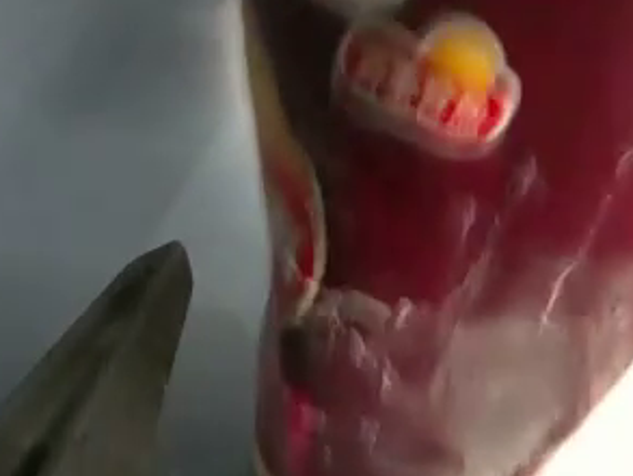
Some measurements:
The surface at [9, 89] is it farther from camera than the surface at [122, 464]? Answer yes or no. yes
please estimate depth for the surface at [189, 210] about 27.7 centimetres
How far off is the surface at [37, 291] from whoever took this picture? about 25.2 centimetres
